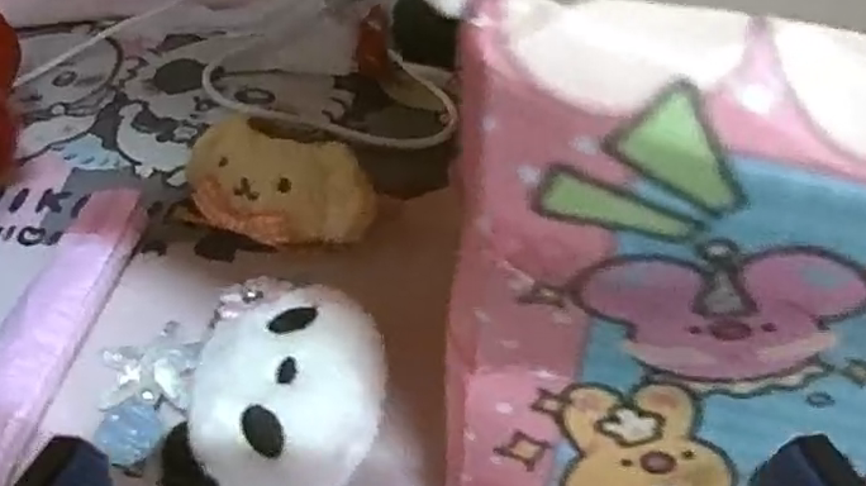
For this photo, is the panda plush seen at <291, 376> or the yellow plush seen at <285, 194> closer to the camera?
panda plush
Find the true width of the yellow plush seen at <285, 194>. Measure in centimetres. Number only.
3.4
